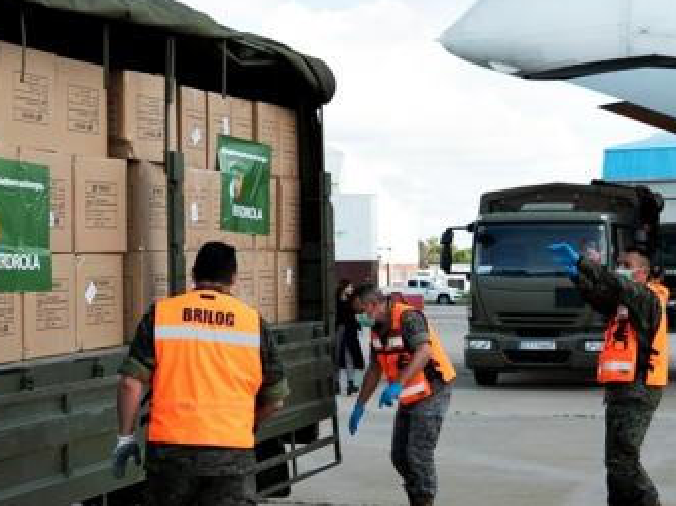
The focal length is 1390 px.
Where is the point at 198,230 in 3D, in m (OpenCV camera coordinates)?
(-0.77, -0.12, 7.67)

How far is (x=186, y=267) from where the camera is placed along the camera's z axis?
7.54 meters

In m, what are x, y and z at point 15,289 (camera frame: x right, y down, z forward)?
(-1.40, 0.16, 5.96)

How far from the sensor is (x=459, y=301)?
68.4m

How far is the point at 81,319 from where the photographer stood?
21.7ft

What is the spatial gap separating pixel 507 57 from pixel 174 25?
1112 cm

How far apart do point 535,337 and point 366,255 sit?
4359 centimetres

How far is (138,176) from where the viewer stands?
23.2 feet

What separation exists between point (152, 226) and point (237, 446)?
6.29 ft

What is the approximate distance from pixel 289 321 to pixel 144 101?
7.79ft

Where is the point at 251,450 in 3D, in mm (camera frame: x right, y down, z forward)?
(-359, 818, 5754)

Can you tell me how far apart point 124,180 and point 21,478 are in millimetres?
1855

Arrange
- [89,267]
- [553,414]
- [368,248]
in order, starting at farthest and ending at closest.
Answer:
1. [368,248]
2. [553,414]
3. [89,267]

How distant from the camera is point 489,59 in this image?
18.0 meters

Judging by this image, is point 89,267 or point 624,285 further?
point 624,285

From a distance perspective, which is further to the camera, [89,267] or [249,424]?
[89,267]

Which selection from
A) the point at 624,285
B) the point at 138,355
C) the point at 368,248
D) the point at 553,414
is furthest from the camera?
the point at 368,248

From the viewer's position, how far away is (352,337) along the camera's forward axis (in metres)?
19.1

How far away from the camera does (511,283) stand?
20.0 metres

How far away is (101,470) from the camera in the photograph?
21.0 ft

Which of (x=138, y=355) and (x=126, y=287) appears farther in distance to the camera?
(x=126, y=287)

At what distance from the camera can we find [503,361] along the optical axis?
20012 millimetres

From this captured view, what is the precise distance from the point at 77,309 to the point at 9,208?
0.84 metres
